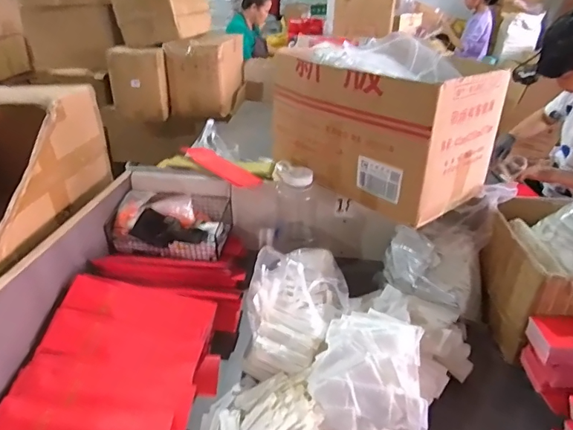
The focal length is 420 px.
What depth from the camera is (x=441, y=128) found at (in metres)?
0.78

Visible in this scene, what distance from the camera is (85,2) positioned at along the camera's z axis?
6.872 ft

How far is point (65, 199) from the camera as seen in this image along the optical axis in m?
0.92

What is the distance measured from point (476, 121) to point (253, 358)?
0.62 metres

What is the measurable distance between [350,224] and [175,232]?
1.402 ft

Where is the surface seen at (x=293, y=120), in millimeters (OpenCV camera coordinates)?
(15, -227, 1006)

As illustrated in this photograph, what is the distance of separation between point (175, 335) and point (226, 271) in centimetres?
19.3

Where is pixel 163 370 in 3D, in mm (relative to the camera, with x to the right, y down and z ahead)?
(-208, 259, 714)

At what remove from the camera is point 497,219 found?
0.89 meters

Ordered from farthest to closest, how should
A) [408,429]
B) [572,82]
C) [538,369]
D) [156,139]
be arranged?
[156,139] > [572,82] > [538,369] > [408,429]

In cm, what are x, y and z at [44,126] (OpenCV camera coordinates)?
(-49.9, -18.4, 84.5)

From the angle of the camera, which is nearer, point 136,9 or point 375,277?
point 375,277

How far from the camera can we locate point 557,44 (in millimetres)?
1243

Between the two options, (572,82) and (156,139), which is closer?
(572,82)

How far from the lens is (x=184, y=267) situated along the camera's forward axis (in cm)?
90.0

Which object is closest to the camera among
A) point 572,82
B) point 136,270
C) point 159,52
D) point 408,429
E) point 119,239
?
point 408,429

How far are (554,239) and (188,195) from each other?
32.34 inches

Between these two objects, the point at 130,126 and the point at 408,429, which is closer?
the point at 408,429

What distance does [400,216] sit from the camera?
2.899ft

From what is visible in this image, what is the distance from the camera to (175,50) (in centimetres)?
193.9

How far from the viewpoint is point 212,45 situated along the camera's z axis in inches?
75.32

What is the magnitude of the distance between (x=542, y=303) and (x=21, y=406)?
2.828 feet

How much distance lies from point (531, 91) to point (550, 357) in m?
1.49
